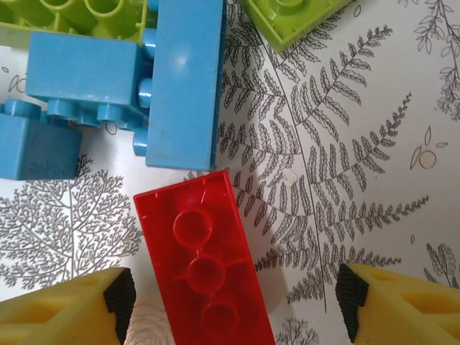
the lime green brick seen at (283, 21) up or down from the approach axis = Up.
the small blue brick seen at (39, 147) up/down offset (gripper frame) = Up 4 cm.
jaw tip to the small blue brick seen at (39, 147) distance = 8 cm.
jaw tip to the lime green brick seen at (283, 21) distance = 10 cm.
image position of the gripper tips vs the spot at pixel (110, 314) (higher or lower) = Higher.
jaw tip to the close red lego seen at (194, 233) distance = 2 cm.
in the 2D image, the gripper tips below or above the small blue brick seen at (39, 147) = Below.
